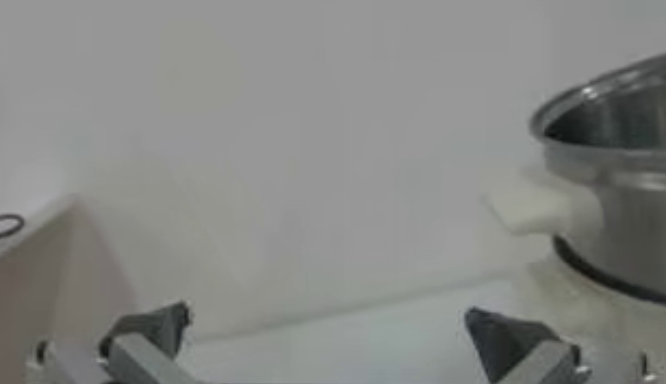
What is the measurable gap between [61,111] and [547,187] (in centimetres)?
58.2

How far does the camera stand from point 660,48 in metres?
0.70

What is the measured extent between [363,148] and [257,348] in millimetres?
239

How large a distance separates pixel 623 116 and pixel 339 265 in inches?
14.93

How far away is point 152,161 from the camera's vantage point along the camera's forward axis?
2.564 feet

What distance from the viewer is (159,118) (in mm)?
771

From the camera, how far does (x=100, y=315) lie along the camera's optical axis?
826 millimetres

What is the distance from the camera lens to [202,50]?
751 millimetres

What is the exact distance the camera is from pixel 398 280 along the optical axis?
0.78m

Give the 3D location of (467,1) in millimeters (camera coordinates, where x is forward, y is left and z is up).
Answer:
(715, -135, 193)

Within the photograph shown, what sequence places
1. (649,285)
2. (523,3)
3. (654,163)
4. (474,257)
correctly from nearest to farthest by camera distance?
(654,163) → (649,285) → (523,3) → (474,257)

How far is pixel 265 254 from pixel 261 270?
0.02m

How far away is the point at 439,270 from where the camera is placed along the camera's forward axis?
77.6 cm

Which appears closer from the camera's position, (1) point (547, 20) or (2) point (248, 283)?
(1) point (547, 20)

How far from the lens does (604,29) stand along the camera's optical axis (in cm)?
70.6

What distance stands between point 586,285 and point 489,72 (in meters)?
0.39

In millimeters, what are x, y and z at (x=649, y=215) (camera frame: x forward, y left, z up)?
(323, -140, -10)

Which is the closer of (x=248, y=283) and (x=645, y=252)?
(x=645, y=252)

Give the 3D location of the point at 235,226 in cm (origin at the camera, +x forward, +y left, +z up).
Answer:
(78.9, 10.9, -3.7)

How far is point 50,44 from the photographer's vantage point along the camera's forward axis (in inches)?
30.04

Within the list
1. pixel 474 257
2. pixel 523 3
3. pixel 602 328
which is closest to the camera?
pixel 602 328

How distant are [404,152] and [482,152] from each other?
8.0 cm

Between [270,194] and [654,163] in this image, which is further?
[270,194]
